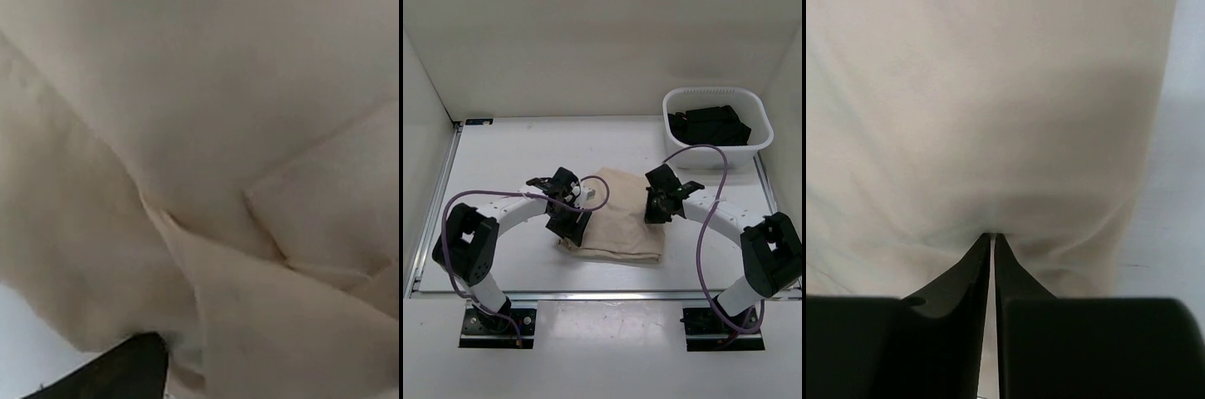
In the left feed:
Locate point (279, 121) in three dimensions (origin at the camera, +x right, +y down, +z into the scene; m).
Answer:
(0.017, -0.016, 0.140)

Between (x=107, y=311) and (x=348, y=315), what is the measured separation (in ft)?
0.175

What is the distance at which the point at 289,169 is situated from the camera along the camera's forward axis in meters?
0.144

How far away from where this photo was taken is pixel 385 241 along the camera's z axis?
0.150m

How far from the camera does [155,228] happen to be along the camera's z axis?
0.145 meters

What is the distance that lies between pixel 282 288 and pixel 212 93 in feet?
0.143

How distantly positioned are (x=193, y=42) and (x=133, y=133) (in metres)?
0.021

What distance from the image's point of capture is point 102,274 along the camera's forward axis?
0.485 ft

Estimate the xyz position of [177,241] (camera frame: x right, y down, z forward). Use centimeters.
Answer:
(-0.4, 0.9, 14.2)

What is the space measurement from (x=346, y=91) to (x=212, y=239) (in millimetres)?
42

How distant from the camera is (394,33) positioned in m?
0.135

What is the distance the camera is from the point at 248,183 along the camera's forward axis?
0.145 meters

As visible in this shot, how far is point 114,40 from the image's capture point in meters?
0.130

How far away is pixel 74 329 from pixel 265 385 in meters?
0.045

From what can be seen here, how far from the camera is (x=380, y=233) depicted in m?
0.149

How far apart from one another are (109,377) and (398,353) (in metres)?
0.073

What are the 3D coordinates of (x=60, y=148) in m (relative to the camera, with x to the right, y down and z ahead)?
(-0.026, -0.009, 0.138)

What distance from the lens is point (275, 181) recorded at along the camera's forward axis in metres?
0.145
